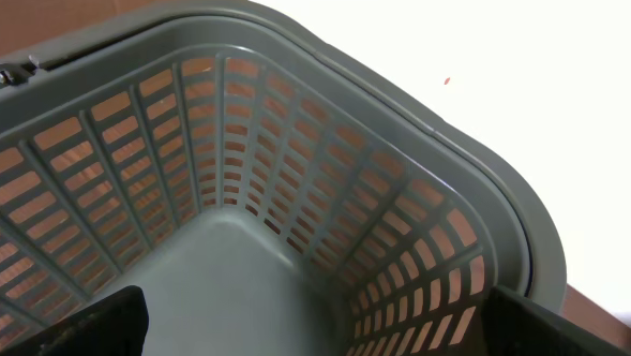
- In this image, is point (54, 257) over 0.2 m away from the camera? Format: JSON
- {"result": true}
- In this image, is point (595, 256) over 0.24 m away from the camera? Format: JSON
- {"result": true}
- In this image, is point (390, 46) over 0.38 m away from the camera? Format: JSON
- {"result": true}
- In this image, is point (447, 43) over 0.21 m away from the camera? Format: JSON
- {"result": true}
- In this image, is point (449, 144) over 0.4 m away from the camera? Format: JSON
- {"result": false}
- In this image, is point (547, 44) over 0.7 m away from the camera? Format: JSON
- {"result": false}
